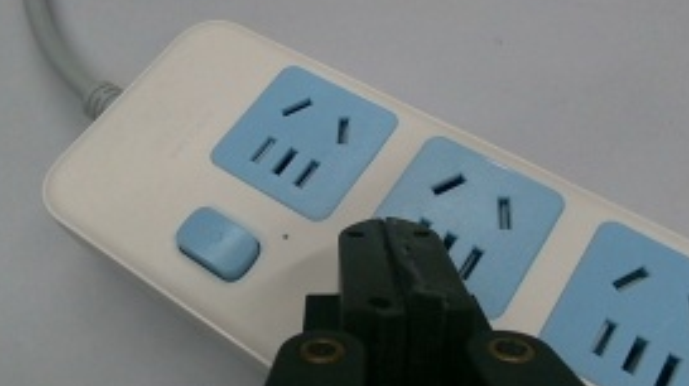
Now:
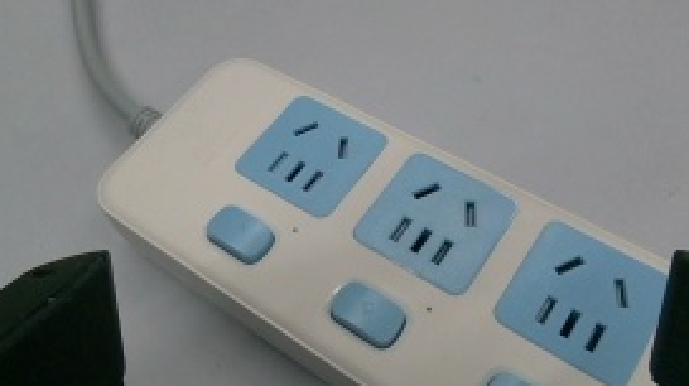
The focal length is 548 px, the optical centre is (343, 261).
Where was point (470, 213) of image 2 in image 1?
[504, 212]
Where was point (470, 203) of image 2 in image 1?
[504, 199]
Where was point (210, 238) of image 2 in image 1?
[181, 249]
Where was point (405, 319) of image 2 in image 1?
hidden
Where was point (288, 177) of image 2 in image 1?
[277, 170]
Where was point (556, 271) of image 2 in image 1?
[614, 286]
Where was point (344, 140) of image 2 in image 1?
[344, 120]
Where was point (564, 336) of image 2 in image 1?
[627, 372]
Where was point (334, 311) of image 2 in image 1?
hidden
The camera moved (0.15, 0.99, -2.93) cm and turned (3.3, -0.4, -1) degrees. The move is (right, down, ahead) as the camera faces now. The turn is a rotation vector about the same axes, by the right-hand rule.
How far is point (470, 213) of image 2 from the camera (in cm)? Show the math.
Match in image 1: (504, 212)
Lens distortion: small
Without the rotation = (504, 212) rotated by (-3.3, 0.4, 1) degrees = (508, 246)
Disparity in x = 508 - 470 = 38 px
Pixels from centre = 508 - 343 = 165 px
Depth = (focal length · move right - pixels from centre · move ahead) / disparity = (548 · 0.15 - 165 · (-2.93)) / 38 = (82.2 - (-483.45)) / 38 = 565.65 / 38 = 14.9 cm
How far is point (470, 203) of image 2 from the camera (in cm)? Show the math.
Match in image 1: (504, 199)
Lens distortion: small
Without the rotation = (504, 199) rotated by (-3.3, 0.4, 1) degrees = (508, 234)
Disparity in x = 508 - 470 = 38 px
Pixels from centre = 508 - 343 = 165 px
Depth = (focal length · move right - pixels from centre · move ahead) / disparity = (548 · 0.15 - 165 · (-2.93)) / 38 = (82.2 - (-483.45)) / 38 = 565.65 / 38 = 14.9 cm
